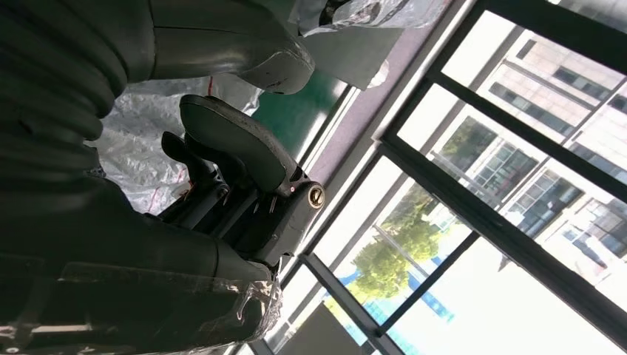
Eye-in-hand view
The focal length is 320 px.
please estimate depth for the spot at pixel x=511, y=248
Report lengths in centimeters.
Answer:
227.4cm
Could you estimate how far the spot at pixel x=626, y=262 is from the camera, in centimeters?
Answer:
198.1cm
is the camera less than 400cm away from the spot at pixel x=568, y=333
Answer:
Yep
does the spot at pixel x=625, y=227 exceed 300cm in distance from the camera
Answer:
Nope
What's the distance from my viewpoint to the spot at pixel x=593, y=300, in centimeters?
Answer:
202.0cm
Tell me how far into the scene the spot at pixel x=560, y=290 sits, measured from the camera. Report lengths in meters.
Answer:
2.100m
